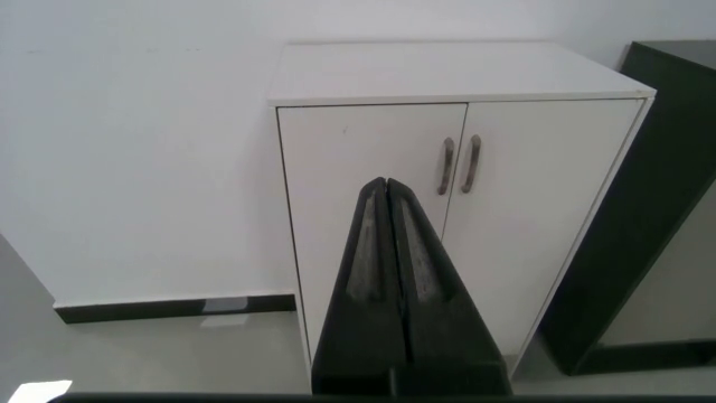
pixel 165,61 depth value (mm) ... 597
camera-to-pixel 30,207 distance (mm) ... 739
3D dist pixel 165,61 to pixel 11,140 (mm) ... 335
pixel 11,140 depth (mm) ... 652
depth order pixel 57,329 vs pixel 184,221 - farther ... pixel 57,329
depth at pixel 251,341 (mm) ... 930
